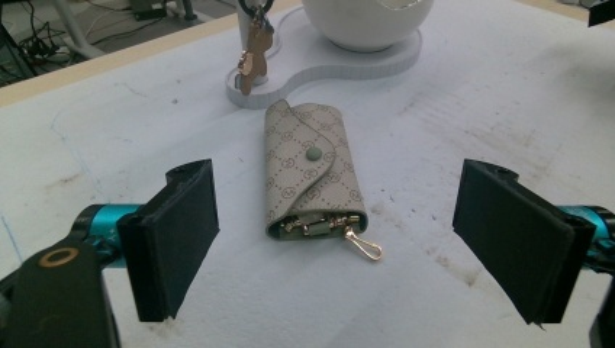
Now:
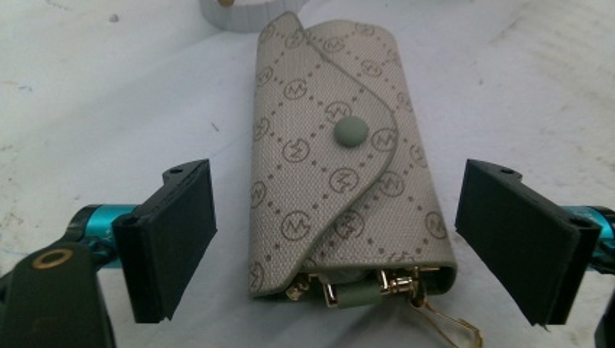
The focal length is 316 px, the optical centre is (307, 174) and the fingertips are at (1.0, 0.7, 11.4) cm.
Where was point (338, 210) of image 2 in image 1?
[307, 185]
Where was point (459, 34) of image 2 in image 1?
[380, 109]
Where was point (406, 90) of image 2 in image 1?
[345, 138]
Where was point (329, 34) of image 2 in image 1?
[304, 110]
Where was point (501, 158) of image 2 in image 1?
[399, 173]
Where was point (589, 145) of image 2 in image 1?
[447, 166]
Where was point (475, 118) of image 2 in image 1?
[386, 153]
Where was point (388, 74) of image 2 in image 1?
[334, 129]
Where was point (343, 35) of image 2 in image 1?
[311, 110]
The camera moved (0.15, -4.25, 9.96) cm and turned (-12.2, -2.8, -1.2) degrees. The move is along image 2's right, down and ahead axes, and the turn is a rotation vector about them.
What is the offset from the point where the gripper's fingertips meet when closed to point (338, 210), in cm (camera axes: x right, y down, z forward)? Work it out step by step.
Match in image 1: (307, 185)
Lens distortion: small
With the camera's turn undone = (307, 185) rotated by (12.2, 2.8, 1.2) degrees = (323, 117)
Disparity in y = 117 - 210 = -93 px
Pixels from centre = 117 - 174 = -57 px
Depth = (focal length * move down - pixels from centre * move ahead) / disparity = (316 * (-4.25) - (-57) * 9.96) / (-93) = (-1343 - (-567.72)) / (-93) = -775.28 / (-93) = 8.3 cm
Right of the camera = (x - centre x) * depth / focal length = (338 - 307) * 8.3 / 316 = 0.8 cm
Down from the camera = (y - centre y) * depth / focal length = (210 - 174) * 8.3 / 316 = 0.9 cm
From the fingertips = (right, down, depth) - fingertips = (0.8, 0.9, 8.3) - (1.0, 0.7, 11.4) = (-0.2, 0.2, -3.1) cm
Between the fingers? maybe
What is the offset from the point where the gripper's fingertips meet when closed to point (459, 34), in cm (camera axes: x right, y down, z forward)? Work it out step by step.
Match in image 1: (380, 109)
Lens distortion: small
With the camera's turn undone = (380, 109) rotated by (12.2, 2.8, 1.2) degrees = (405, 35)
Disparity in x = 405 - 459 = -54 px
Pixels from centre = 405 - 307 = 98 px
Depth = (focal length * move right - pixels from centre * move ahead) / disparity = (316 * 0.15 - 98 * 9.96) / (-54) = (47.4 - 976.08) / (-54) = -928.68 / (-54) = 17.2 cm
Right of the camera = (x - centre x) * depth / focal length = (459 - 307) * 17.2 / 316 = 8.3 cm
Down from the camera = (y - centre y) * depth / focal length = (34 - 174) * 17.2 / 316 = -7.6 cm
From the fingertips = (right, down, depth) - fingertips = (8.3, -7.6, 17.2) - (1.0, 0.7, 11.4) = (7.3, -8.3, 5.8) cm
Between the fingers? no
